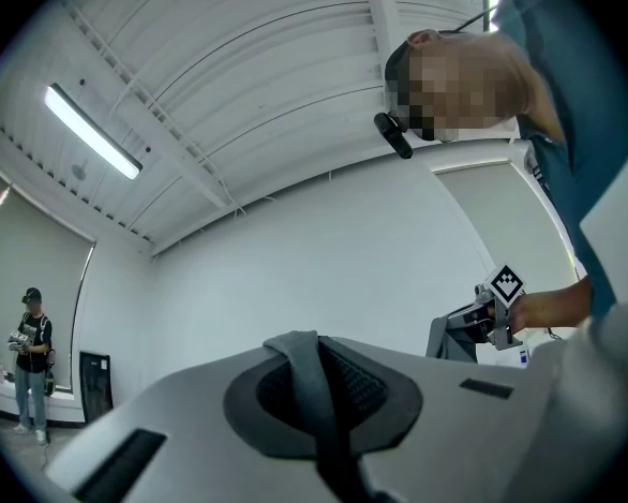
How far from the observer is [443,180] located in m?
1.365

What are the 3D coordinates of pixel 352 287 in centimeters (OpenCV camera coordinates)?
(26.2, 25.1, 108.3)

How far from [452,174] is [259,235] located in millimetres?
2187

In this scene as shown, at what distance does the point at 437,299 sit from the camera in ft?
2.828

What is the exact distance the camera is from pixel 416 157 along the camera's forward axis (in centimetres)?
141.8

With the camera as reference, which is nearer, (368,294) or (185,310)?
(368,294)

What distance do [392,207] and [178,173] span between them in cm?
214.5

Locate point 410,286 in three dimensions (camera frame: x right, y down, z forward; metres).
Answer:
(0.633, 0.230, 0.956)

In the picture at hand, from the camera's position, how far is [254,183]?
64.42 inches

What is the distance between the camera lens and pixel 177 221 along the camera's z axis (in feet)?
6.161

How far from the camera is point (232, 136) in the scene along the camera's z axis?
1.191 metres

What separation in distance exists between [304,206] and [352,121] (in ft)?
3.059

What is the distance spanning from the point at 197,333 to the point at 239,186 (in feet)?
5.343

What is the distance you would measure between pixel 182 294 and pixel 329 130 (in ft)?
7.862

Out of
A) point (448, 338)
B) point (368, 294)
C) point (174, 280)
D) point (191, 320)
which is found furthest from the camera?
point (174, 280)

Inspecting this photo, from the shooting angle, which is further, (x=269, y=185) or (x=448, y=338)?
(x=269, y=185)

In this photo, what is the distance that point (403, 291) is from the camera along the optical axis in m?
0.962

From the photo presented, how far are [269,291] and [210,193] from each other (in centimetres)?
116.9

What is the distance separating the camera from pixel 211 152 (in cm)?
126.0

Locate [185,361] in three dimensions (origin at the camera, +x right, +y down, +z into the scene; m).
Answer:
(-1.295, 1.123, 1.184)

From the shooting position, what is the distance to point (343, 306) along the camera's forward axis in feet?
3.438

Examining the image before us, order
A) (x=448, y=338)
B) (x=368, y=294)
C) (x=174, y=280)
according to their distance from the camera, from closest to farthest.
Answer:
(x=448, y=338), (x=368, y=294), (x=174, y=280)
